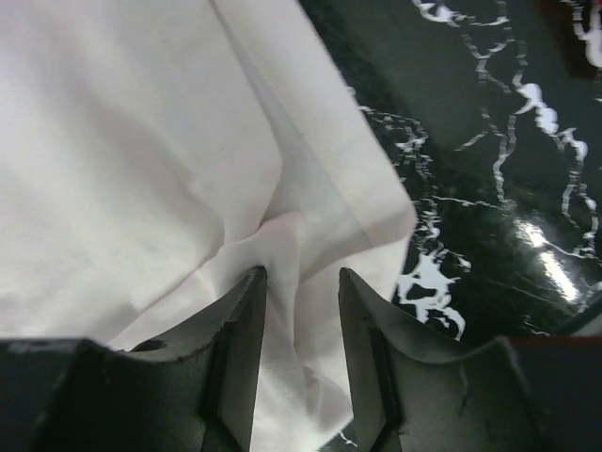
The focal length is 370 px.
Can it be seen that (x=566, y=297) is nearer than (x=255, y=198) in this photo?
No

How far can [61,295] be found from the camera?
0.16 m

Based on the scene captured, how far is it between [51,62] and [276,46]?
80 millimetres

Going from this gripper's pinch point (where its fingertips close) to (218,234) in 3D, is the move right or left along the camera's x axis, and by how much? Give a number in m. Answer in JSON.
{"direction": "left", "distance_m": 0.036}

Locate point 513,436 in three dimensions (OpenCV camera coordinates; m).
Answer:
(0.019, 0.019, 0.034)

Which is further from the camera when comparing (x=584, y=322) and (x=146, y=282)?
(x=584, y=322)

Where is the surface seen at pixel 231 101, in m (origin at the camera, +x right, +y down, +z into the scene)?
(-0.029, -0.050, 0.144)

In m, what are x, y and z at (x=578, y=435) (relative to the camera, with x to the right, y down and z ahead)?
(0.022, 0.017, 0.029)

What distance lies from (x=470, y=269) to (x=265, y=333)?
11.2 cm

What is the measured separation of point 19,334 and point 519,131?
245 mm

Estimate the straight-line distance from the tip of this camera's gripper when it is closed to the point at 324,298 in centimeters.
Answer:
3.3

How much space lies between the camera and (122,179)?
0.483 feet

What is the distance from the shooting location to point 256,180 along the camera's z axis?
15.7 cm

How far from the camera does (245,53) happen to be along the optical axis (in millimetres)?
138

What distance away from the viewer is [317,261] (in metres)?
0.17

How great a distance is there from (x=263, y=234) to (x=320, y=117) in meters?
0.05

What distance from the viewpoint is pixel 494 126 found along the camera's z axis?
16.6 centimetres

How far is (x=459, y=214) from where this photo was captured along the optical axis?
180 mm

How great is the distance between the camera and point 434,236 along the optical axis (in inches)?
7.19

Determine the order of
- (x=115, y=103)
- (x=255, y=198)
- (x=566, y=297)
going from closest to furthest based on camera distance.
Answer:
(x=115, y=103)
(x=255, y=198)
(x=566, y=297)

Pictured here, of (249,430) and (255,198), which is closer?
(249,430)

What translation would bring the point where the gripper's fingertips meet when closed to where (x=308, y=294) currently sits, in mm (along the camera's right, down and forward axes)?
(3, 11, 27)

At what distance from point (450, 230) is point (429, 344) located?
12.0cm

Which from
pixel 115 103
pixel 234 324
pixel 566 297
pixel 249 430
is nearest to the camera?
pixel 234 324

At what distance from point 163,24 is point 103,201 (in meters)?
0.07

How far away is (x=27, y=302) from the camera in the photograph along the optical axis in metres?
0.16

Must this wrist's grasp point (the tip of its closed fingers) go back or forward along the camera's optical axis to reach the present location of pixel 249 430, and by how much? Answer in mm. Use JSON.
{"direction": "back", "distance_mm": 38}
